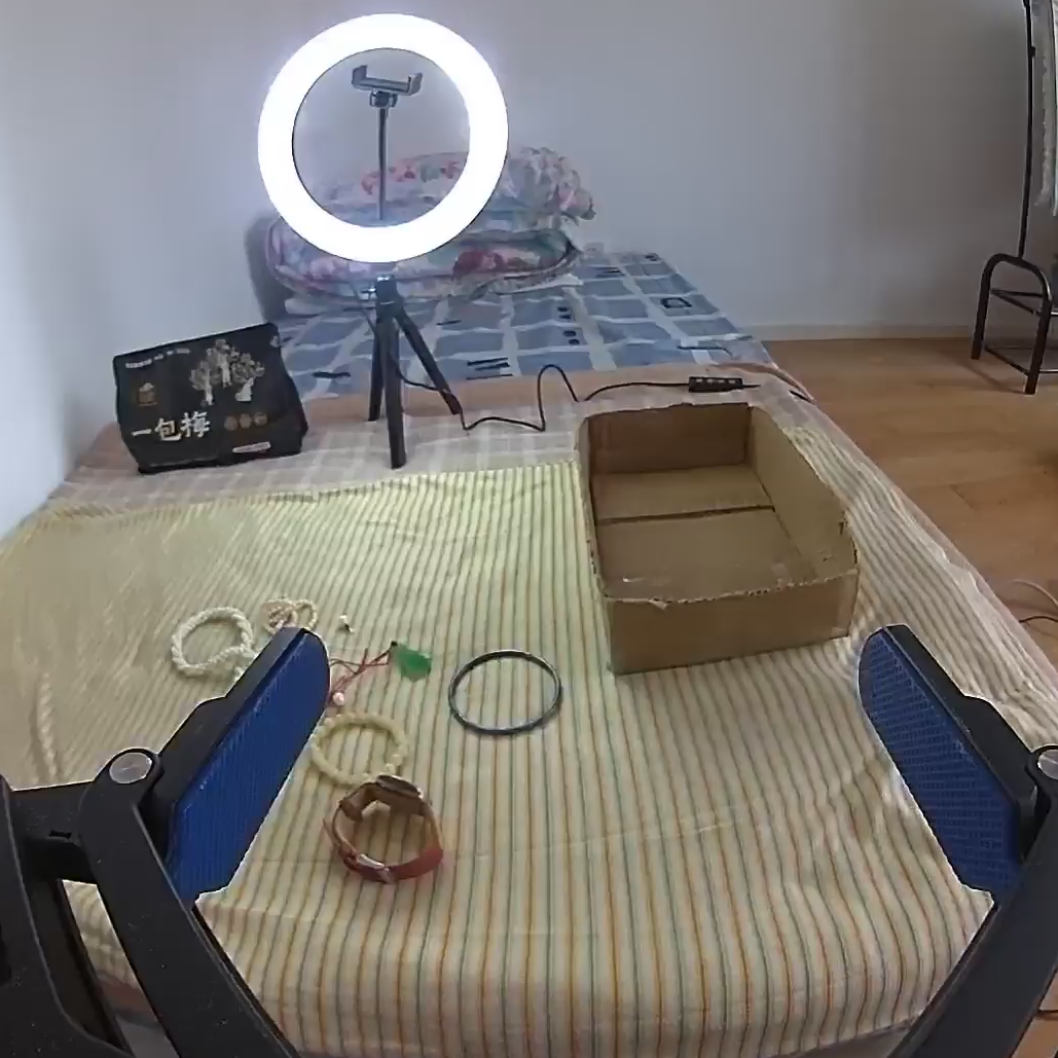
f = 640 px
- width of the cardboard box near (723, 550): 189 mm.
